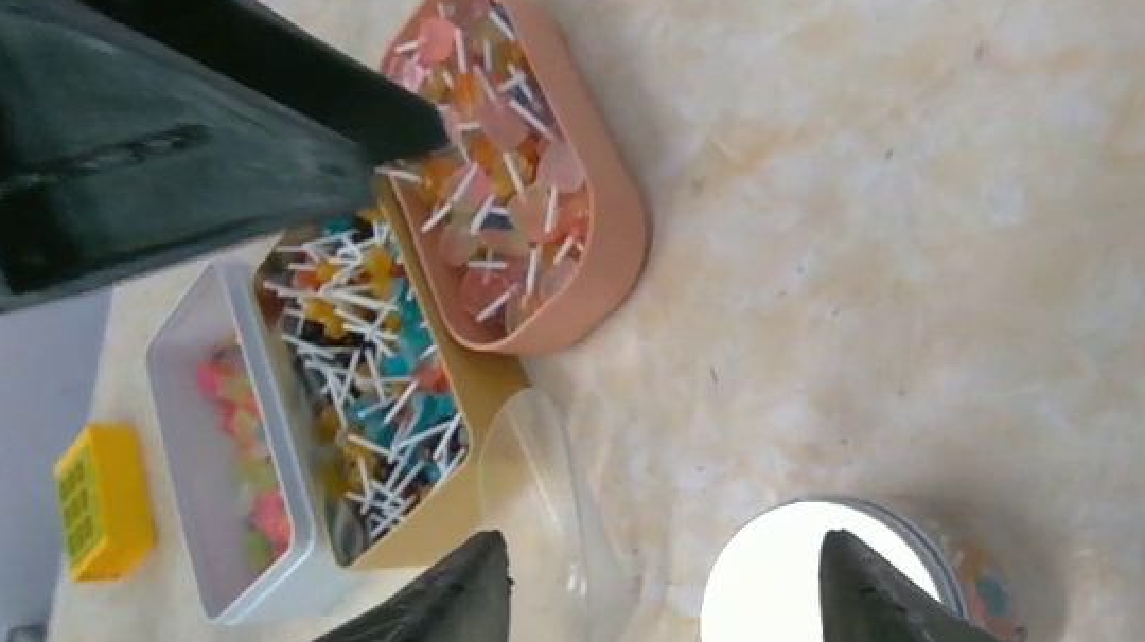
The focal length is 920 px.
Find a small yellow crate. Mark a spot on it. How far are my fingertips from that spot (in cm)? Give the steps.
Where the fingertips would meet: pixel (665, 546), depth: about 14.9 cm
Small yellow crate: pixel (104, 513), depth: about 63.5 cm
Forward = object depth - fingertip depth = 63.5 - 14.9 = 48.6 cm
Right of the fingertips: about -40.5 cm
Down from the fingertips: about 4.5 cm
Total distance = sqrt(forward^2 + right^2 + down^2) = sqrt(48.6^2 + (-40.5)^2 + 4.5^2) = 63.4 cm
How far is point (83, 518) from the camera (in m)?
0.649
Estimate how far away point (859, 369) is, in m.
0.348
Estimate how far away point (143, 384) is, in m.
0.681
